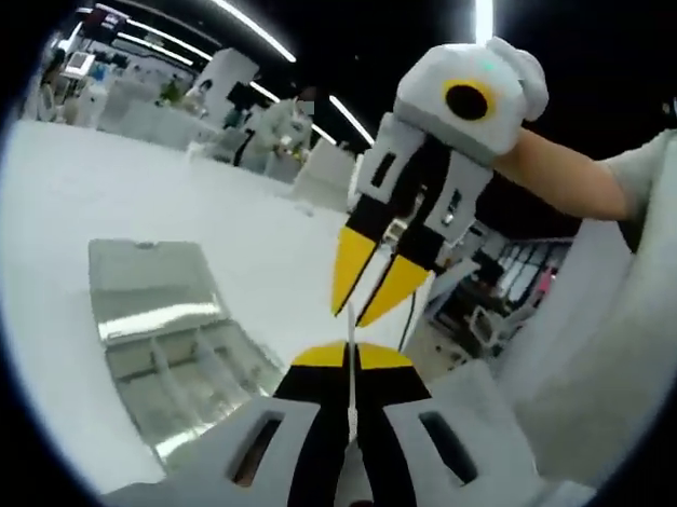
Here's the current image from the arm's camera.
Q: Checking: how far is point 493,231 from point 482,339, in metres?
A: 3.69 meters
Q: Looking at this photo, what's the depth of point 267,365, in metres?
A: 0.21 meters
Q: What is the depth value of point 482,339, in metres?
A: 1.97 meters
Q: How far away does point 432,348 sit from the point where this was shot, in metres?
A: 2.26 meters
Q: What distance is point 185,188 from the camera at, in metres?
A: 0.55 meters
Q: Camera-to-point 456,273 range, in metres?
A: 1.20 meters
